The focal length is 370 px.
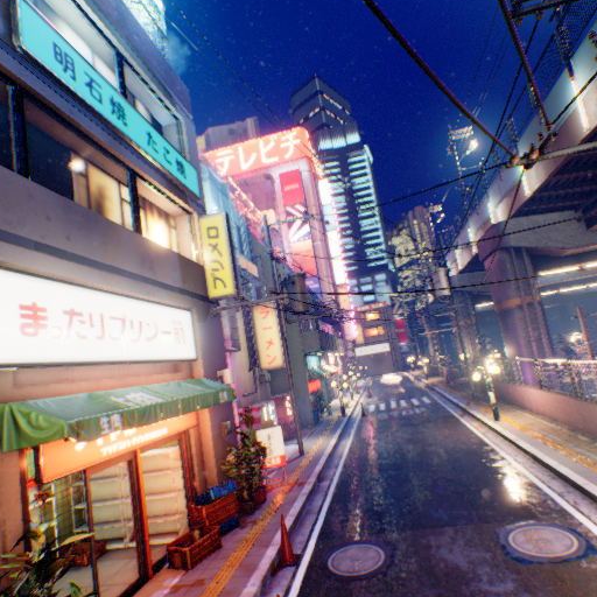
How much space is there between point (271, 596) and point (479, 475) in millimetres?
6382

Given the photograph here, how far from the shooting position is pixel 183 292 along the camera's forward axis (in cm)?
958

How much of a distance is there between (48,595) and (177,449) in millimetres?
4615

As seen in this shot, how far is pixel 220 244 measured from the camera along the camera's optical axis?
11181 mm

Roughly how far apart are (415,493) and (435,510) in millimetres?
1138

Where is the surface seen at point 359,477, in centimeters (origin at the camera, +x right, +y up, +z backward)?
(189, -550, -1107)

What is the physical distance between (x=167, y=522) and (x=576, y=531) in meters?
8.56

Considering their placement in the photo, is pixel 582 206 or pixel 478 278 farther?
pixel 478 278

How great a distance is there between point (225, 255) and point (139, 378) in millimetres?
4612

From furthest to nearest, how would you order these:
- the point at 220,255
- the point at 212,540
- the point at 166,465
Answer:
1. the point at 220,255
2. the point at 166,465
3. the point at 212,540

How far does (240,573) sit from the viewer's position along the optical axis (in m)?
6.41

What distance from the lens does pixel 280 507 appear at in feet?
30.1

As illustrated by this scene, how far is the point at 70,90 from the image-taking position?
7.03 metres

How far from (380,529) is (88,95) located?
33.9 ft

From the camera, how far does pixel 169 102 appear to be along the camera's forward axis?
11.2 m

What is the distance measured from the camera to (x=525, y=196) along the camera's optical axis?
17.2m

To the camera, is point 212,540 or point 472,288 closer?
point 212,540

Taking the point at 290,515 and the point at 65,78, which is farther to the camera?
the point at 290,515

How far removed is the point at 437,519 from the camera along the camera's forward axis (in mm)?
7440

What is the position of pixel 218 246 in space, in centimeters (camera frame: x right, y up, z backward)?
(-231, 149, -1119)

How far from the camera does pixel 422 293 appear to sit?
2259cm

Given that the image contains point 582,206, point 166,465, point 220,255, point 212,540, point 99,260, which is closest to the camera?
point 99,260

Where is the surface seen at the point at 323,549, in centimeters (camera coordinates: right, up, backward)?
(50, -497, -709)
